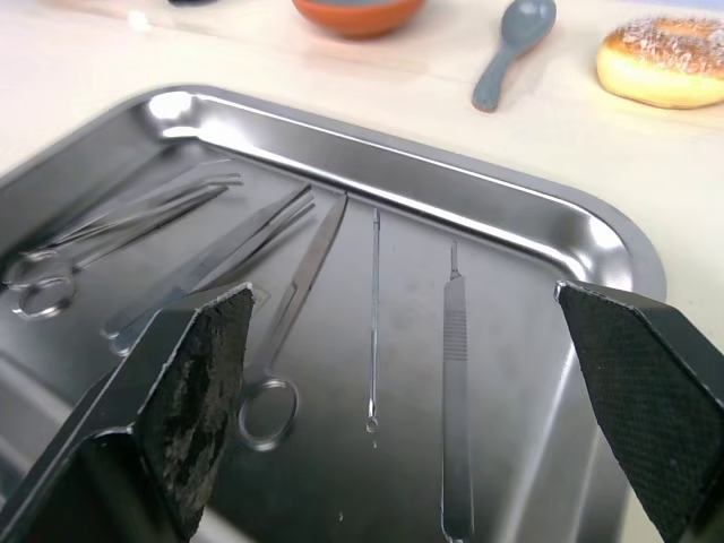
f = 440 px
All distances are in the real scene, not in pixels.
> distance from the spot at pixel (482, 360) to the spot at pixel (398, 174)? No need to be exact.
10 centimetres.
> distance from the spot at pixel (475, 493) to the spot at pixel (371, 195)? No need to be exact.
15 centimetres.
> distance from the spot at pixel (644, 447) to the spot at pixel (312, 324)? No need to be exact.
14 centimetres.
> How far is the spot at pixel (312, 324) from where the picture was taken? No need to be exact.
19 centimetres.
